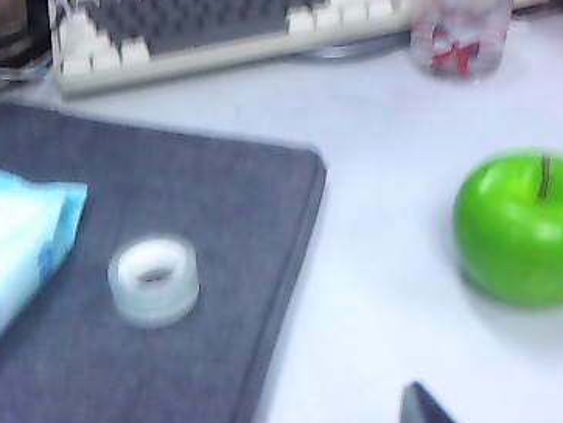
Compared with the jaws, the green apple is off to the right.
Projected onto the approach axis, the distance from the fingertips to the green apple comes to 20.9 cm.
